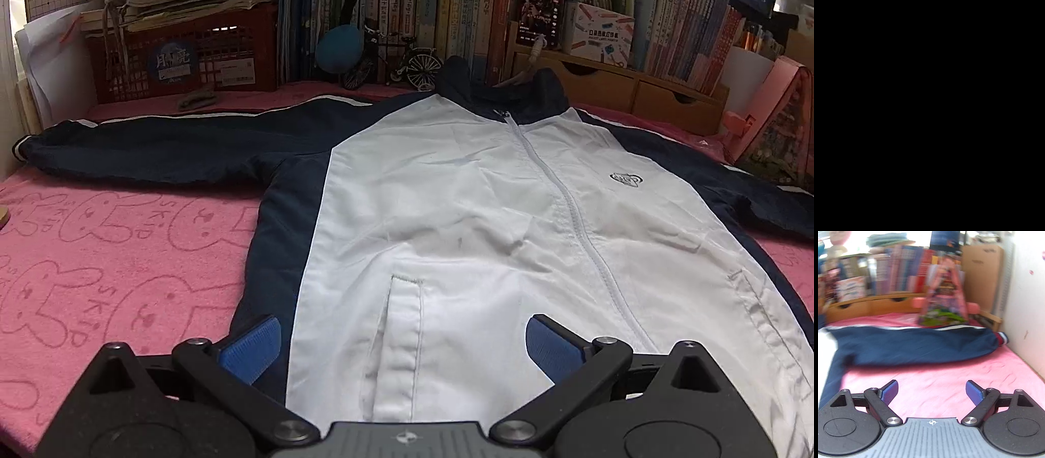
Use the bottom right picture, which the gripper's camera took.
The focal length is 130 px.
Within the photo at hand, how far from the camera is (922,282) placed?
53.2cm

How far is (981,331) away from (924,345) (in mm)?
171

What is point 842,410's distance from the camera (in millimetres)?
53

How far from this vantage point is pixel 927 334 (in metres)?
0.356

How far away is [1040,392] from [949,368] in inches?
8.83

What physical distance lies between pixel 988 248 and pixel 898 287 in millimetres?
398

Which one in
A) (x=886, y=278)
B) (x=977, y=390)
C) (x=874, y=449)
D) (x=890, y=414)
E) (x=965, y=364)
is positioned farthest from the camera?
(x=886, y=278)

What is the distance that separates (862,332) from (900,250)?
37.6 centimetres

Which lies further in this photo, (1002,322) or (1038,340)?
(1002,322)

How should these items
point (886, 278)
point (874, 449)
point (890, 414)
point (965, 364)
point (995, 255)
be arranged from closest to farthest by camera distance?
1. point (874, 449)
2. point (890, 414)
3. point (965, 364)
4. point (995, 255)
5. point (886, 278)

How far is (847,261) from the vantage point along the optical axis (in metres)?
0.403

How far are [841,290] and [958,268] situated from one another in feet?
1.493

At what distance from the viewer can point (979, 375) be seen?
251 millimetres

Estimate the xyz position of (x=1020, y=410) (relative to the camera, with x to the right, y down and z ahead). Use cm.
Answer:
(4.9, 3.6, 5.3)

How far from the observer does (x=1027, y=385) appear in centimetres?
22.3

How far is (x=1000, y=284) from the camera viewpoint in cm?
36.0

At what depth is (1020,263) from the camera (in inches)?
10.42

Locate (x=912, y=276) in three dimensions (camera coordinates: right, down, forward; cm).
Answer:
(-8.1, -29.6, 51.5)

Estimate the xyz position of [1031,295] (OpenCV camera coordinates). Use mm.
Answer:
(273, -139, 263)

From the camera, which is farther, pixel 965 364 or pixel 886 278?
pixel 886 278

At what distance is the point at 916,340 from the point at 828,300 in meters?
0.463

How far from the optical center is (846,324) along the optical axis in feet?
1.430

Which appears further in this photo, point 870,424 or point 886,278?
point 886,278
